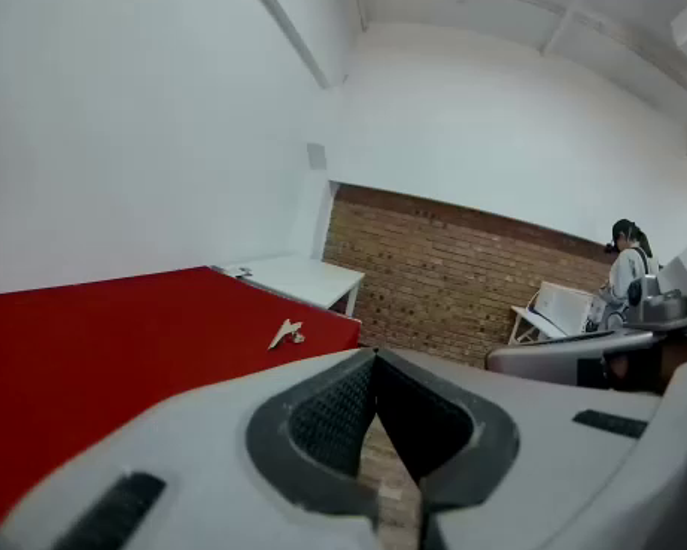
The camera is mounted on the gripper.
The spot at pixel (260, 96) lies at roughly 3.2 feet from the camera.
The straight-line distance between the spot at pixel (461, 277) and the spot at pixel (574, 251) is 3.6 feet.
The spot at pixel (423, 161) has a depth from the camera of 5.0 feet.
